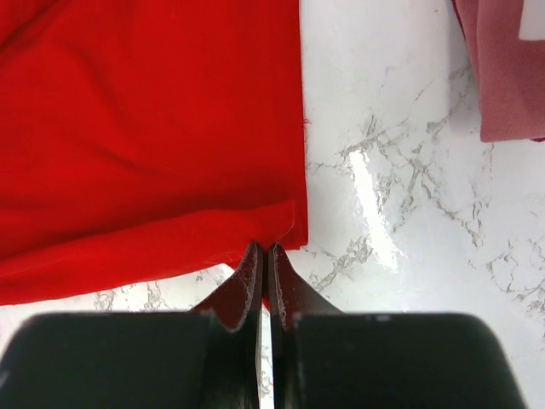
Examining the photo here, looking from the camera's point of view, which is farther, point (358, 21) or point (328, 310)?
point (358, 21)

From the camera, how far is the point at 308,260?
18.2 centimetres

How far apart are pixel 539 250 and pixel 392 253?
0.071 meters

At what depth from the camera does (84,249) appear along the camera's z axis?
17.7 cm

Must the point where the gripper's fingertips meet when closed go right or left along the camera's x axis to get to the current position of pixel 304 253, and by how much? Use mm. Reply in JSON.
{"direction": "right", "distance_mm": 20}

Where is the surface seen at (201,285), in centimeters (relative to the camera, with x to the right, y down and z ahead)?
(-4.1, 4.6, 19.4)

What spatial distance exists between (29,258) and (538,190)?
0.266m

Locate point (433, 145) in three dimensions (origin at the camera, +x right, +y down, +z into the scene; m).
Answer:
(0.079, -0.029, 0.162)

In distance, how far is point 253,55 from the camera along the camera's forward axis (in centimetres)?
15.7

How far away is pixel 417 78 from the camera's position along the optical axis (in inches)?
6.16

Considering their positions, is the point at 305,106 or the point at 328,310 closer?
the point at 328,310

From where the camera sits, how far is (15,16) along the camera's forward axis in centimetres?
16.5

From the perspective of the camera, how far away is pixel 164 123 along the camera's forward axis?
6.52 inches

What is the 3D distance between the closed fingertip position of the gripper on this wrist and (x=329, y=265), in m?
0.048

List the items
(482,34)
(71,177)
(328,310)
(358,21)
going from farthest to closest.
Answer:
(71,177)
(358,21)
(482,34)
(328,310)

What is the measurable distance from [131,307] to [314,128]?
0.500 ft

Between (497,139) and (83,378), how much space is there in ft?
0.507

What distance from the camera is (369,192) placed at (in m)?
0.170

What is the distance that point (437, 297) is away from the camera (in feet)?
0.581

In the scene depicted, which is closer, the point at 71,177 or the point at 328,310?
the point at 328,310

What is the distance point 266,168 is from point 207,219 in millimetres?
40

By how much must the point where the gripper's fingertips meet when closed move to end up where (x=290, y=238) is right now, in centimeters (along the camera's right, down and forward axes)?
(1.2, -0.3, 2.7)

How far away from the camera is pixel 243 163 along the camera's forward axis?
0.548 ft

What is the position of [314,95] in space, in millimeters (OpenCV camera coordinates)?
(22, -54, 164)

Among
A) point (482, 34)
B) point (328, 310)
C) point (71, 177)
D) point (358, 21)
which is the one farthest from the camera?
point (71, 177)

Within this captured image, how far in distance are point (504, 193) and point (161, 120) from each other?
17.3 cm

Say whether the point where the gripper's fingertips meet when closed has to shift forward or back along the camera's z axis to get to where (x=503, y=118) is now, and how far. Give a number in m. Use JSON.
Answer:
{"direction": "back", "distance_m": 0.021}
